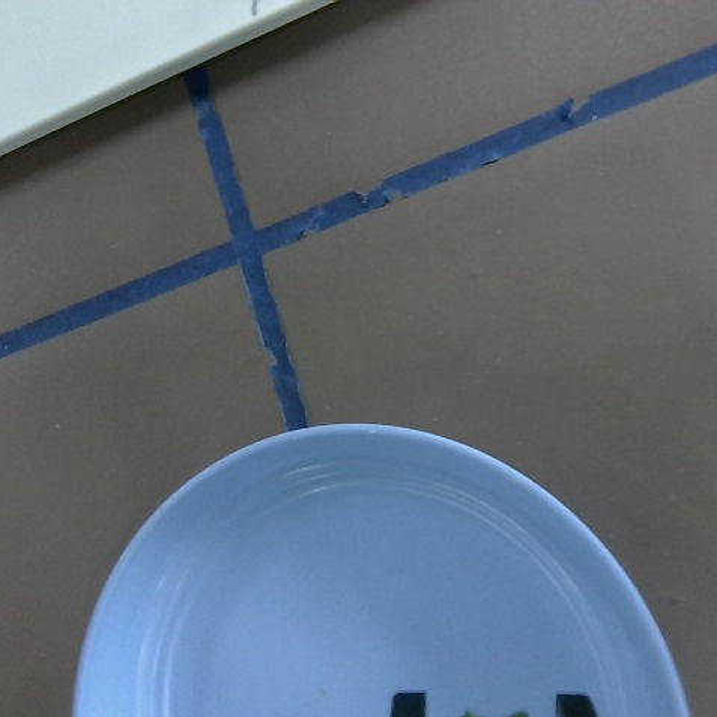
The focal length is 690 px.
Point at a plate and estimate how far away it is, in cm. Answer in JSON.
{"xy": [343, 567], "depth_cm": 24.6}
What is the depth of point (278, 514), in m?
0.25
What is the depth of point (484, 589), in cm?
23.3
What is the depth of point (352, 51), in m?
0.27
